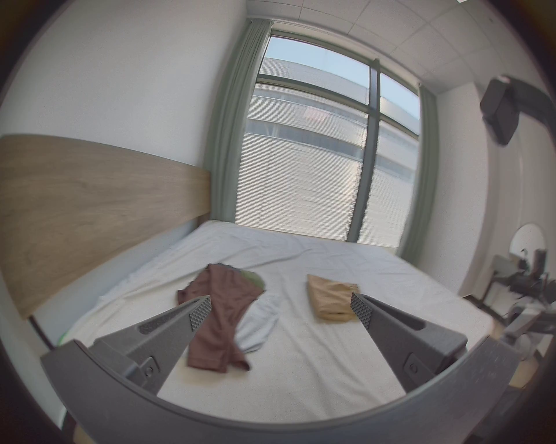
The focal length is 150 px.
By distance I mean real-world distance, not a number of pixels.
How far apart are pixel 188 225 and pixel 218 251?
0.451 meters

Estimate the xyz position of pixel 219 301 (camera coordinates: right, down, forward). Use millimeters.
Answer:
(-178, 237, 404)

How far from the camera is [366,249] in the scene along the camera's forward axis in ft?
4.546

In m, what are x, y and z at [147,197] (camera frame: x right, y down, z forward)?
(-0.599, -0.116, 0.548)

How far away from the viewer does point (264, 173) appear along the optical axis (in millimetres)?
1494

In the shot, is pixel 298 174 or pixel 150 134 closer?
pixel 150 134

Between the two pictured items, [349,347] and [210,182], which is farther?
[210,182]

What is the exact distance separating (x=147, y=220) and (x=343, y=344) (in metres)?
0.922

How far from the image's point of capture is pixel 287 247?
3.616 ft

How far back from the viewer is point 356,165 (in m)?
1.558

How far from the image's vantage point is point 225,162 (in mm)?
1276

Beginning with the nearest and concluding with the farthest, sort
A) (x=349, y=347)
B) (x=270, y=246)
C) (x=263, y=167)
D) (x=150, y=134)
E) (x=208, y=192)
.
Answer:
1. (x=349, y=347)
2. (x=150, y=134)
3. (x=270, y=246)
4. (x=208, y=192)
5. (x=263, y=167)

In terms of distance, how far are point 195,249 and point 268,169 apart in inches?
41.83

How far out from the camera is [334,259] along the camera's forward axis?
1021 mm

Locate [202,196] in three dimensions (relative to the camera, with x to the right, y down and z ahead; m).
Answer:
(-0.637, -0.225, 1.183)

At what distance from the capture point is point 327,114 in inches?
55.59

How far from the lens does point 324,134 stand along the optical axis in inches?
57.49

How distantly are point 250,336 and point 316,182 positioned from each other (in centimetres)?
150.4

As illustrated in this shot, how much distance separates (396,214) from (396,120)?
49.70 inches

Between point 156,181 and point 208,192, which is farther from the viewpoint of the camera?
point 208,192

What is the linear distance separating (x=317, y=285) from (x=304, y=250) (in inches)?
18.87

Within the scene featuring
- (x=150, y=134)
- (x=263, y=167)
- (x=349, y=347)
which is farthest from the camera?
(x=263, y=167)

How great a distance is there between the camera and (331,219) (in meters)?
1.649
